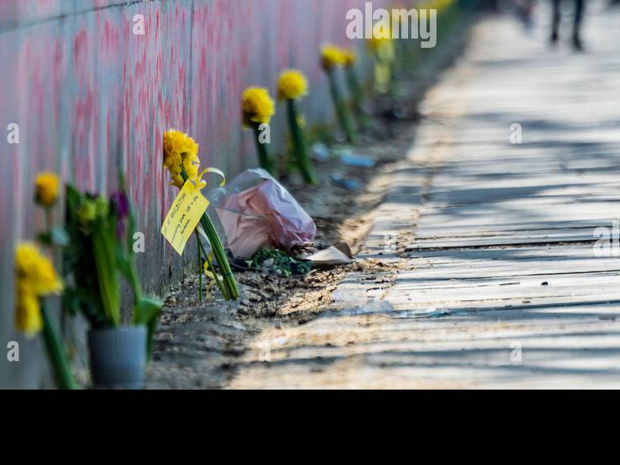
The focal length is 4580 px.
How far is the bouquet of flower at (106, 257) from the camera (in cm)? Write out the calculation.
Opposite edges: (67, 184), (147, 351)
Physical size ≈ 42.2 cm
Apparent size = √((147 - 67)² + (351 - 184)²) = 185 px
Distance = focal length · physical size / apparent size = 4580 · 42.2 / 185 = 1044.7 cm
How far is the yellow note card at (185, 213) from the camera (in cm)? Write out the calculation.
Opposite edges: (200, 188), (169, 244)
Physical size ≈ 18.0 cm
Apparent size = √((200 - 169)² + (244 - 188)²) = 64 px
Distance = focal length · physical size / apparent size = 4580 · 18.0 / 64 = 1288.1 cm
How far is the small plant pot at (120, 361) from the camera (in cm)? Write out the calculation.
Opposite edges: (117, 326), (117, 388)
Physical size ≈ 14.3 cm
Apparent size = 388 - 326 = 62 px
Distance = focal length · physical size / apparent size = 4580 · 14.3 / 62 = 1056.4 cm
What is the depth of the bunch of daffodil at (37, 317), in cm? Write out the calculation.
Opposite edges: (37, 244), (57, 388)
Physical size ≈ 29.4 cm
Apparent size = √((57 - 37)² + (388 - 244)²) = 145 px
Distance = focal length · physical size / apparent size = 4580 · 29.4 / 145 = 928.6 cm
